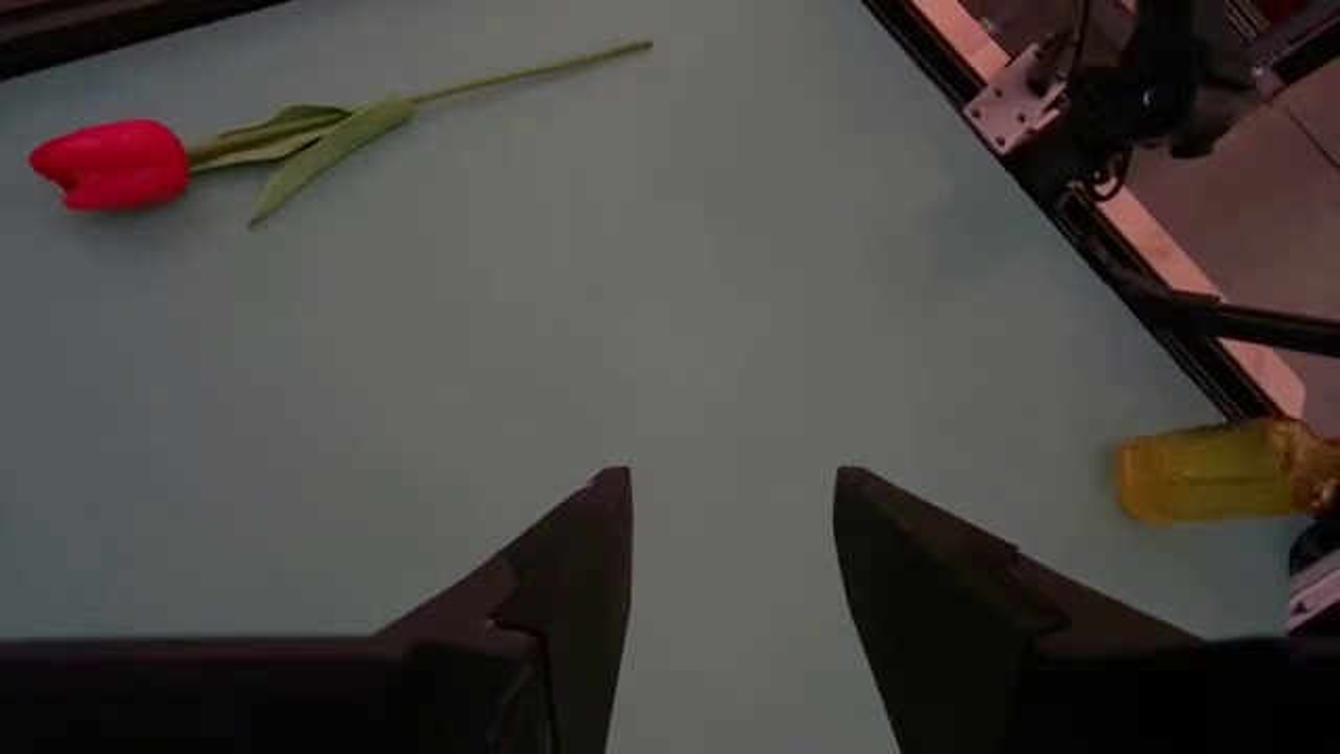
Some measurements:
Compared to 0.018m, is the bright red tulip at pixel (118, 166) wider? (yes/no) Yes.
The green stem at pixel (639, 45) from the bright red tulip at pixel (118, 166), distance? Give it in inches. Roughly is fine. 12in.
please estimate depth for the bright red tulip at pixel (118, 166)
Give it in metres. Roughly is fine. 0.26m.
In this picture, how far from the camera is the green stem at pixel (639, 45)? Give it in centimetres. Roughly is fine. 44cm.
